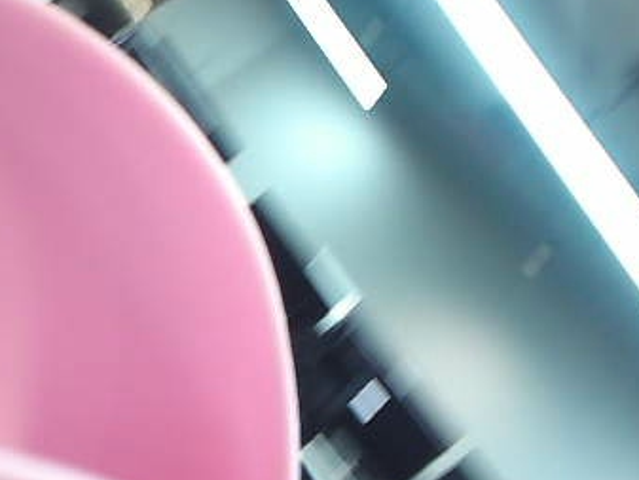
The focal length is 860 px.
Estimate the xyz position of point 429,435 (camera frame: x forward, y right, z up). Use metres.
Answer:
(3.754, 0.451, -0.807)

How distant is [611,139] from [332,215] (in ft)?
5.782

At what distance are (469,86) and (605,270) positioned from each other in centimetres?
134.6

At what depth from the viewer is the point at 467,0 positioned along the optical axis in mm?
3832

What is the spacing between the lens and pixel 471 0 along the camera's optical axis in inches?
150.87

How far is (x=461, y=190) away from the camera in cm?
516.0

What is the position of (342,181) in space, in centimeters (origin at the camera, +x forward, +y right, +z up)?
(531.7, 14.0, 36.1)

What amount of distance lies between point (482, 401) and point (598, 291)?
85.7 cm

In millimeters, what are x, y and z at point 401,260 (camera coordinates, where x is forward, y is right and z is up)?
(4984, 458, -114)

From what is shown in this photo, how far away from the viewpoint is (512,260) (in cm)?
490.9

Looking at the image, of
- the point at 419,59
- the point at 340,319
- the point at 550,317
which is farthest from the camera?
the point at 419,59

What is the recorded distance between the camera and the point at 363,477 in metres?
3.743

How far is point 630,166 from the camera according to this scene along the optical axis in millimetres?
4013

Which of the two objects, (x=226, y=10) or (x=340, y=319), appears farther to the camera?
(x=226, y=10)

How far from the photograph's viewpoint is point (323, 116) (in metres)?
5.543

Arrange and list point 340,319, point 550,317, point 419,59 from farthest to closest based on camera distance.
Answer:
point 419,59, point 550,317, point 340,319

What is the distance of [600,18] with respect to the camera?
139.37 inches

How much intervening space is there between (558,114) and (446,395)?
1600 millimetres

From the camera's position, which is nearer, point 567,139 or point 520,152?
point 567,139

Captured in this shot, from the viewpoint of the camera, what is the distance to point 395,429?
12.249 ft

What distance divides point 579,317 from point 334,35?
7.677 feet

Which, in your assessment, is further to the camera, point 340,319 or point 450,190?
point 450,190

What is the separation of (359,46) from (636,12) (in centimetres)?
246.9
